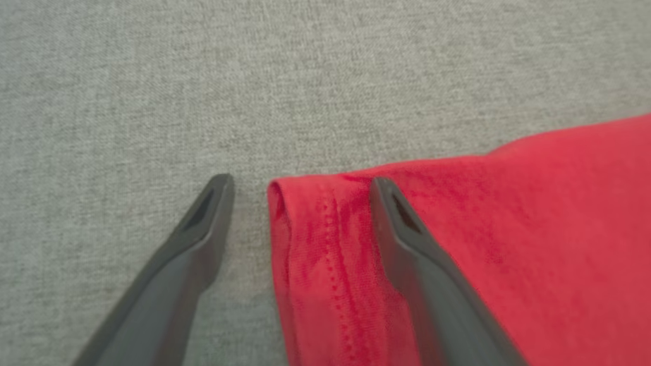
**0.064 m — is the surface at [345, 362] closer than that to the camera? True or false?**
false

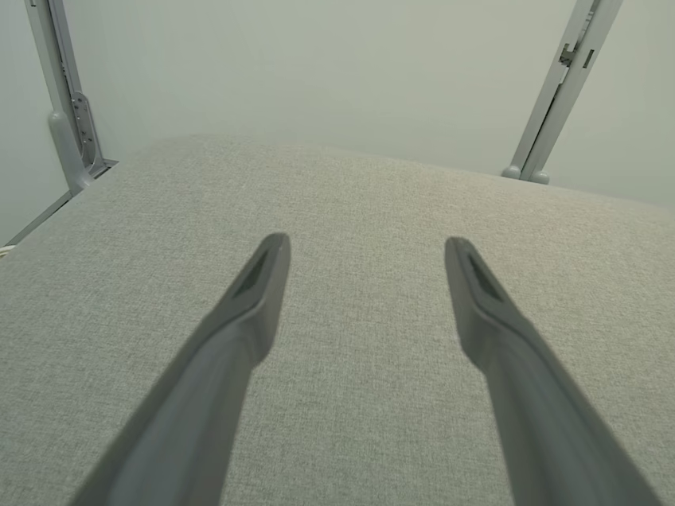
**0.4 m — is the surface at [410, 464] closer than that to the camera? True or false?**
true

